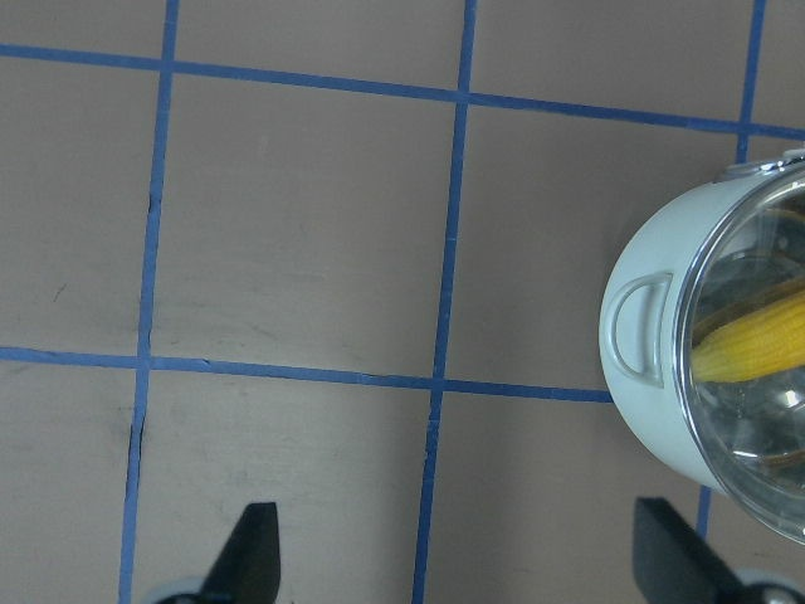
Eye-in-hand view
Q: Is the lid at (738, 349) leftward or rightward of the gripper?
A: right
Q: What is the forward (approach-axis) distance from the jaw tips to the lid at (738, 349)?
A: 0.250 m
